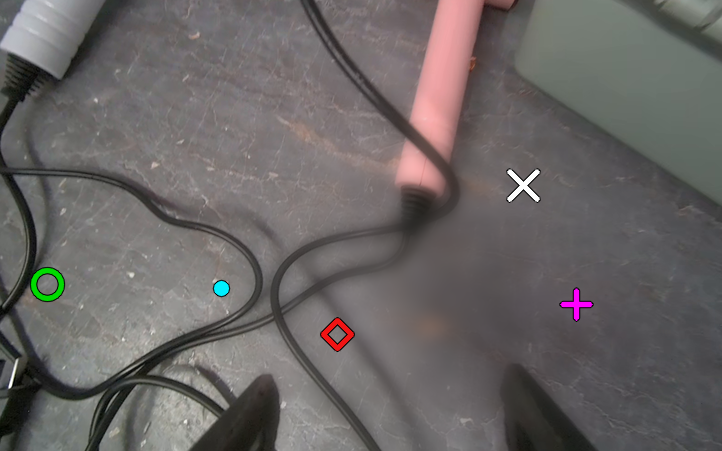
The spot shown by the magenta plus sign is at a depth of 7.8 inches.
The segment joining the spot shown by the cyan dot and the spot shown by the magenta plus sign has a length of 9.5 inches.
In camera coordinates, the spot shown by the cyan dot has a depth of 8.6 inches.
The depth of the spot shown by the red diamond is 8.1 inches.
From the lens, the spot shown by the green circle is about 8.9 inches away.
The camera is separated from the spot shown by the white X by 8.7 inches.
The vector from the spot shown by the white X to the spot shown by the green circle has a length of 13.3 inches.
